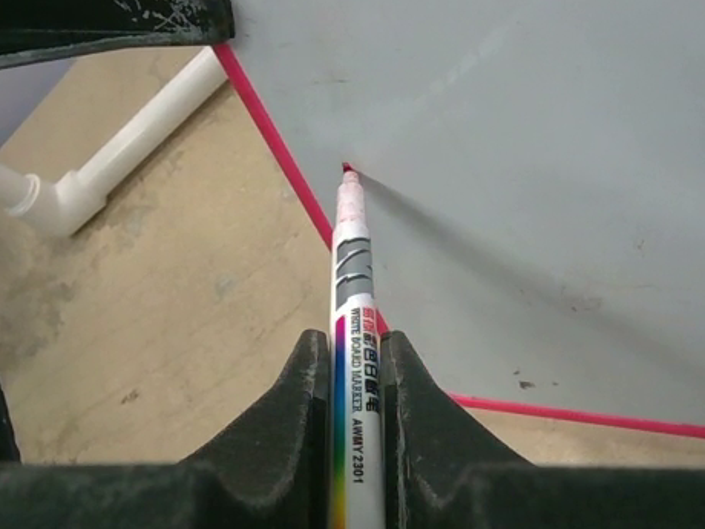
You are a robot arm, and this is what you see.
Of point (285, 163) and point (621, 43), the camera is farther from point (285, 163).
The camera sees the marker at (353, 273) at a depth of 15.2 centimetres.
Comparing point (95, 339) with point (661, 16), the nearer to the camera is point (661, 16).
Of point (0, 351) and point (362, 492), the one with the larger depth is point (0, 351).
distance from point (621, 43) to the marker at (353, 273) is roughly 7.6 centimetres
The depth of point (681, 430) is 22.8 centimetres.
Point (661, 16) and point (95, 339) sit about 39.4 centimetres from each other.
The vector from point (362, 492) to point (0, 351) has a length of 46.4 centimetres.
